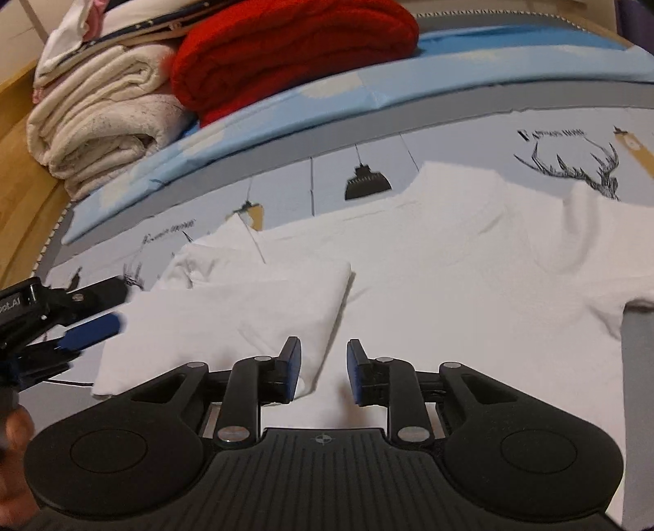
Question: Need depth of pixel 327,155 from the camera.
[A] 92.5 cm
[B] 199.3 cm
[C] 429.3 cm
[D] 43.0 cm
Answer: D

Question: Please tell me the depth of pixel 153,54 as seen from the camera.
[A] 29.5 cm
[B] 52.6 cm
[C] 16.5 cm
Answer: B

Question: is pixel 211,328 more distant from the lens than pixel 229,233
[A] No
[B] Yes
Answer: A

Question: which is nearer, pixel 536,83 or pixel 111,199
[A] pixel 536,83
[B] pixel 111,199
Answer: A

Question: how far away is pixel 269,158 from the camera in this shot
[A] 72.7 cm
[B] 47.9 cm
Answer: B

